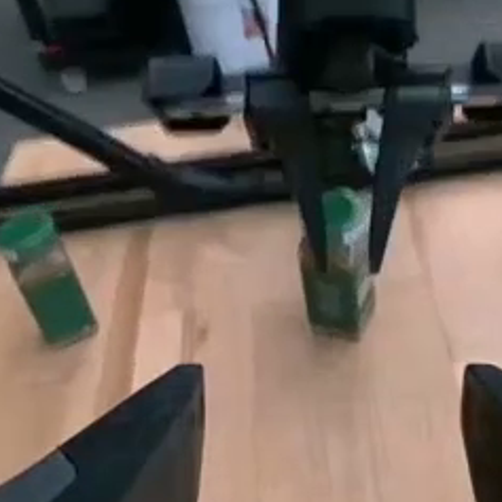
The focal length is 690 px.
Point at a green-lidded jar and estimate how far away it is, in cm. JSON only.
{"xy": [26, 240], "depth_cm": 48.9}
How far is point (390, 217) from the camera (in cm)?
31.3
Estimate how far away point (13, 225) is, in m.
0.50
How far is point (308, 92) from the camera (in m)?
0.32
